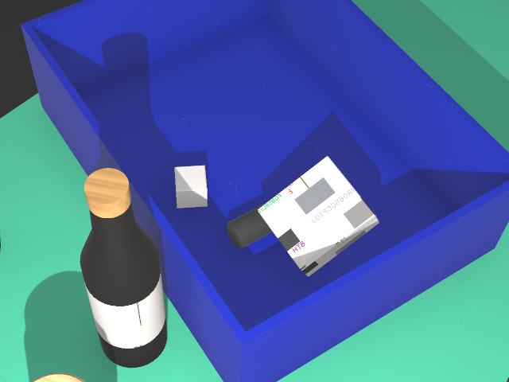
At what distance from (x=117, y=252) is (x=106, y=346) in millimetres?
146

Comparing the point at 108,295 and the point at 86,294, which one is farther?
the point at 86,294

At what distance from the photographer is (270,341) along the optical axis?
63.8 cm

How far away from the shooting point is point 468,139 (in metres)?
0.759

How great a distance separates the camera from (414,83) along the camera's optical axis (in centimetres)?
79.3

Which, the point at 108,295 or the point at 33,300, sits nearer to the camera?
the point at 108,295

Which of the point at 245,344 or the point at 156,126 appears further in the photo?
the point at 156,126

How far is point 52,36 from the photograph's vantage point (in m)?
0.823

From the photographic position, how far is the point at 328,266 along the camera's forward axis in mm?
789

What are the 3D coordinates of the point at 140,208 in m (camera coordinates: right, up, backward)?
(-0.098, -0.015, -0.704)

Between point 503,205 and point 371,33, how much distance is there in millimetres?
220

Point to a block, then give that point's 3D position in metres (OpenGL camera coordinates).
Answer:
[191, 186], at (-0.062, 0.004, -0.800)

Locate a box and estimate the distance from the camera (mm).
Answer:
(318,216), 743 mm

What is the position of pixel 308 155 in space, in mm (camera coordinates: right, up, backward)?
(58, 37, -867)

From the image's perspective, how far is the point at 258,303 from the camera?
2.501 feet

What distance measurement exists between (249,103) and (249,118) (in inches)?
0.87

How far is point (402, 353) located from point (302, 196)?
16.8 centimetres

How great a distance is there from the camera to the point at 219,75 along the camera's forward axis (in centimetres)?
93.0

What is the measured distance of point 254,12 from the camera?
3.196 feet
